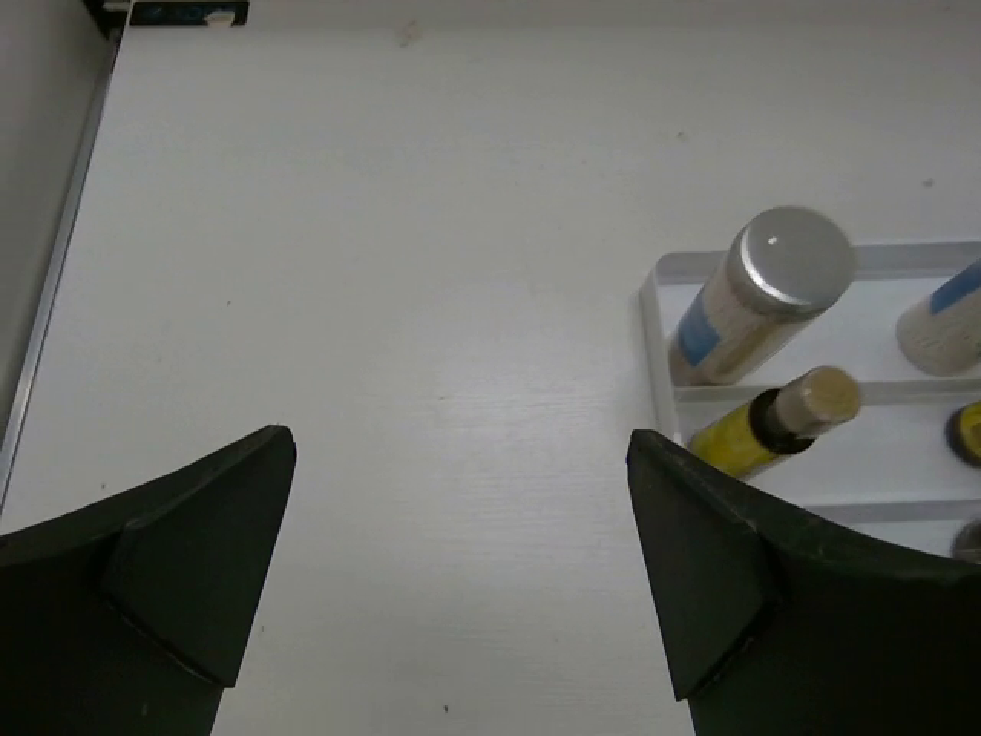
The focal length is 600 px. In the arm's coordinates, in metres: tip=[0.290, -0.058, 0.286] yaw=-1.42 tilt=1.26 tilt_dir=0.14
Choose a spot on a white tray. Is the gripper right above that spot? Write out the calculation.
White tray: at (883, 476)
Spot straight below the gripper: (460, 548)
Gap right in the image ≈ 0.290 m
Gap up in the image ≈ 0.047 m
Image right, in the arm's axes = (cos(yaw), sin(yaw)) = (cos(-1.42), sin(-1.42)) = (0.150, -0.989)
Image up, in the arm's axes = (-sin(yaw), cos(yaw)) = (0.989, 0.150)
Move = gap right × image right + gap up × image up = 0.290 × (0.150, -0.989) + 0.047 × (0.989, 0.150) = (0.090, -0.280) m
Target = tip + move = (0.290, -0.058) + (0.090, -0.280) = (0.380, -0.338) m
Distance to move = √(0.090² + (-0.280)²) = 0.294 m
Lined up (within 0.02 m)? 0.294 ≥ 0.02, so no
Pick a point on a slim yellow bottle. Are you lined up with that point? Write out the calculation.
Slim yellow bottle: at (777, 425)
Spot straight below the gripper: (460, 548)
Gap right in the image ≈ 0.160 m
Gap up in the image ≈ 0.048 m
Image right, in the arm's axes = (cos(yaw), sin(yaw)) = (cos(-1.42), sin(-1.42)) = (0.150, -0.989)
Image up, in the arm's axes = (-sin(yaw), cos(yaw)) = (0.989, 0.150)
Move = gap right × image right + gap up × image up = 0.160 × (0.150, -0.989) + 0.048 × (0.989, 0.150) = (0.071, -0.151) m
Target = tip + move = (0.290, -0.058) + (0.071, -0.151) = (0.361, -0.209) m
Distance to move = √(0.071² + (-0.151)²) = 0.167 m
Lined up (within 0.02 m)? 0.167 ≥ 0.02, so no
